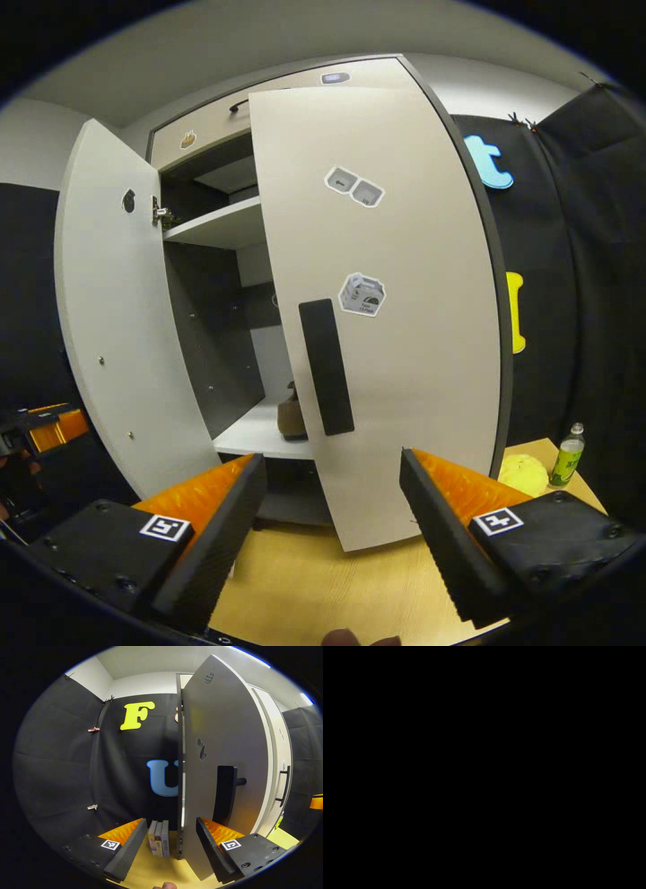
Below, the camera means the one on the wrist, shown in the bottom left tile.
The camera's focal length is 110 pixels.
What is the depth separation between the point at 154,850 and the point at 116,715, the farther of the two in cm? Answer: 37.2 cm.
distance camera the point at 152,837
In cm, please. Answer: 43.9 cm.
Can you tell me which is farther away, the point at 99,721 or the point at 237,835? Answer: The point at 99,721.
